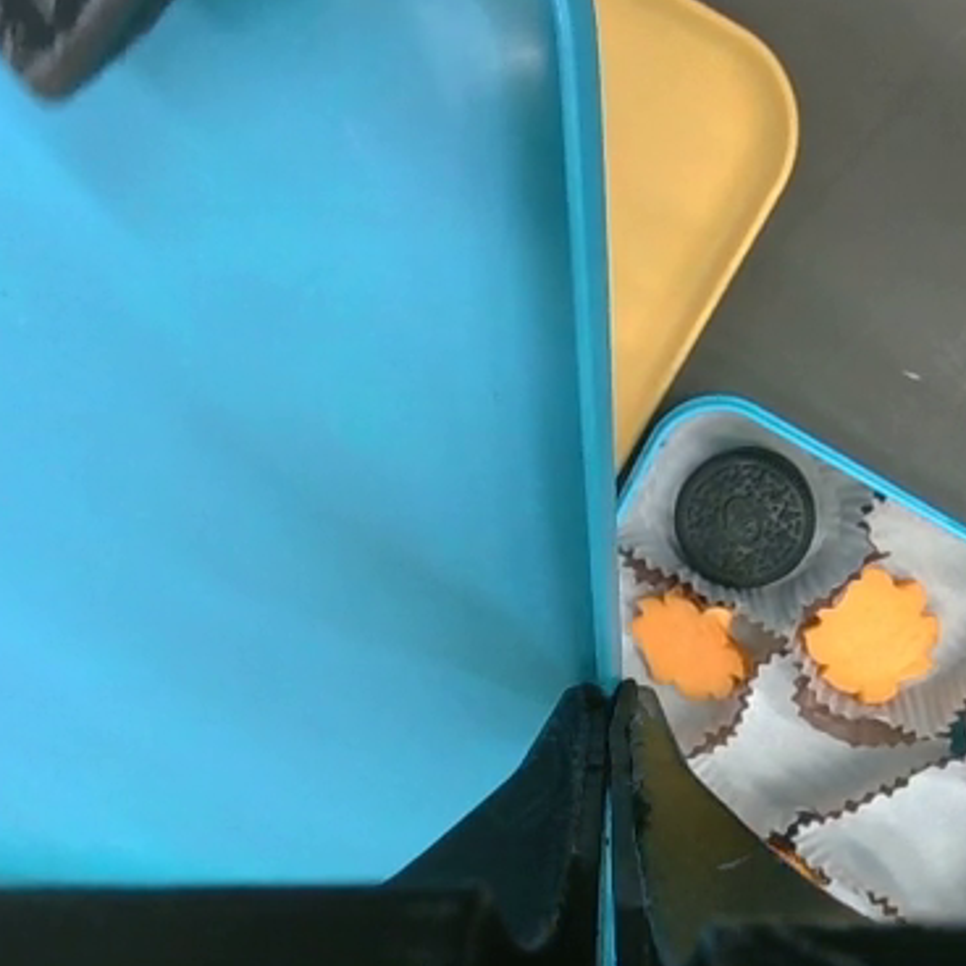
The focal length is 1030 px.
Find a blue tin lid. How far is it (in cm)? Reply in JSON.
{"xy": [171, 421], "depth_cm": 13.3}
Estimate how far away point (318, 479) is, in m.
0.133
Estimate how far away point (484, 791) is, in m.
0.152
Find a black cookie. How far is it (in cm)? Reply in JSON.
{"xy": [749, 513], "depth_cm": 33.3}
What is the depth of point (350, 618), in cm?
14.5
